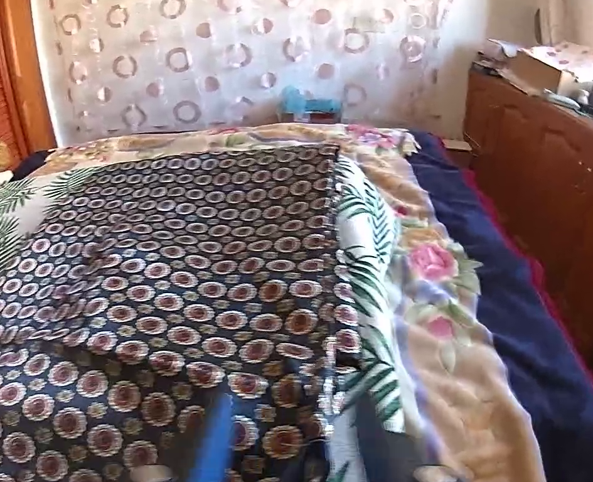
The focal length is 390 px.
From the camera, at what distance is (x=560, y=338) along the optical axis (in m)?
0.583

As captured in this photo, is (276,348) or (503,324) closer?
(276,348)

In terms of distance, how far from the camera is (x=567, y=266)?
121.4cm

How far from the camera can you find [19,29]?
1.680m

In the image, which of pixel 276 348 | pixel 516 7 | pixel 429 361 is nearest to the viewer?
pixel 276 348

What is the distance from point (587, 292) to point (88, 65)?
2698 mm

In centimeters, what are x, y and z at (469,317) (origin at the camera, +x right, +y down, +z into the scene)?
(30.4, 12.6, 63.8)

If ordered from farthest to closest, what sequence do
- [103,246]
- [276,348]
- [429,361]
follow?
1. [429,361]
2. [103,246]
3. [276,348]

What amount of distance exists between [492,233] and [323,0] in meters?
1.606

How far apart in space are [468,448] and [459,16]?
7.110 ft

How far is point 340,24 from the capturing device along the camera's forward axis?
74.27 inches

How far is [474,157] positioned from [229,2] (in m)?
1.553

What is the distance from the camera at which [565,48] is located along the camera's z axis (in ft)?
4.688

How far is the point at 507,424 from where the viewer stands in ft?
1.459

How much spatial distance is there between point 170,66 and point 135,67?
217mm

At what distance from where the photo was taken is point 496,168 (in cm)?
175.4

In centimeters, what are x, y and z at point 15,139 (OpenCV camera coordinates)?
(-105.3, -43.7, 119.5)

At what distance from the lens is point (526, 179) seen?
1.496 meters

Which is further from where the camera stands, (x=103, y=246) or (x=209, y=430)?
(x=103, y=246)

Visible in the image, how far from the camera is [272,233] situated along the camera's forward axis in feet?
1.007

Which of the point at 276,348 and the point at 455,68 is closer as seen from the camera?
the point at 276,348

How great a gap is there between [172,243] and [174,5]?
2.081 metres

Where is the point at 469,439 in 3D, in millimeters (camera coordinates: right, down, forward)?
(234, 254, 442)
